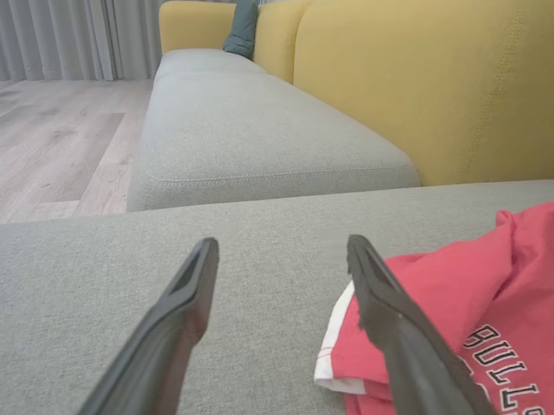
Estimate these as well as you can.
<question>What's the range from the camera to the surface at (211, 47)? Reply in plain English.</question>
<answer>About 2515 mm.</answer>
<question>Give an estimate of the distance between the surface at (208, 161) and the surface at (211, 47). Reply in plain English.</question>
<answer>Somewhere around 2287 mm.</answer>
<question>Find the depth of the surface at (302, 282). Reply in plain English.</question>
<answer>Looks like 260 mm.</answer>
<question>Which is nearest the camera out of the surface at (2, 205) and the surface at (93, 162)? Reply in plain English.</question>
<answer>the surface at (2, 205)</answer>
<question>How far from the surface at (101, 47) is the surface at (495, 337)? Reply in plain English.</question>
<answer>approx 3753 mm</answer>
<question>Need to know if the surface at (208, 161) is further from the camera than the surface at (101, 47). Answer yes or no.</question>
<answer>No.</answer>
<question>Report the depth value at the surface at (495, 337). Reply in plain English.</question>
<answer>It's roughly 190 mm from the lens.</answer>
